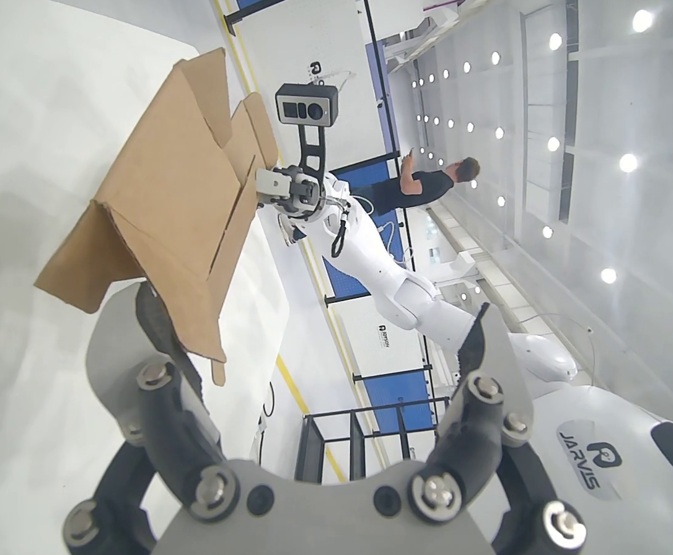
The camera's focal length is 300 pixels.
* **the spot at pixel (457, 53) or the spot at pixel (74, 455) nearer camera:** The spot at pixel (74, 455)
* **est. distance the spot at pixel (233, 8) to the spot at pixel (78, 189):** 3.16 m
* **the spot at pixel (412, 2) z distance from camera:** 4.03 m
